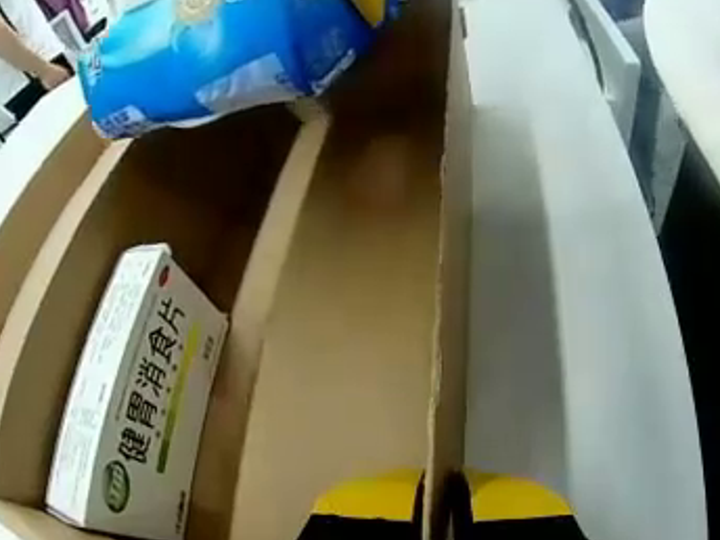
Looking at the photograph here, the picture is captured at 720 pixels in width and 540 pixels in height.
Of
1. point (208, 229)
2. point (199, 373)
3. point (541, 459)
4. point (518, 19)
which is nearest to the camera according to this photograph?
point (541, 459)

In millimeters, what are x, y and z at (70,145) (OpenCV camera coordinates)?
(-245, -101, 301)

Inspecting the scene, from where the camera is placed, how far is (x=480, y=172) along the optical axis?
24.1cm

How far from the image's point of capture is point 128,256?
17.8 centimetres

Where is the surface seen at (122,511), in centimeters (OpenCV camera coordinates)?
(-9.5, 8.9, 13.4)

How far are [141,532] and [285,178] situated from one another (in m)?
0.22

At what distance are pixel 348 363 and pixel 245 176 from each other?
14.9cm

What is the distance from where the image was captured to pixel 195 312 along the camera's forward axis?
0.653ft

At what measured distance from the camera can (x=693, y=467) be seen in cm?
12.3

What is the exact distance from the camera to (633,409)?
0.477ft

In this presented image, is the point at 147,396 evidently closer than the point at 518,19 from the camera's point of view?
Yes

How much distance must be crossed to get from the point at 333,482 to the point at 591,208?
18.1cm

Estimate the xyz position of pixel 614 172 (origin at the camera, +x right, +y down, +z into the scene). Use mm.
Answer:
(140, -56, 214)

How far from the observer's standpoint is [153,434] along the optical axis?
6.32 inches

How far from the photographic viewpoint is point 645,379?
0.491 feet

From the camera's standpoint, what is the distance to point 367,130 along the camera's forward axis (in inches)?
11.20

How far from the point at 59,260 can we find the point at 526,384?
0.661 feet

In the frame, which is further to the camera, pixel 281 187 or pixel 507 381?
pixel 281 187

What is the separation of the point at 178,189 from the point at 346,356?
0.13 m

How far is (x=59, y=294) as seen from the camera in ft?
0.51

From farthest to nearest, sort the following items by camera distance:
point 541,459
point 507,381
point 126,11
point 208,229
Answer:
1. point 208,229
2. point 507,381
3. point 541,459
4. point 126,11

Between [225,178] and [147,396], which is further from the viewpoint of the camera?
[225,178]

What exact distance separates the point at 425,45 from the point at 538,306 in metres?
0.17
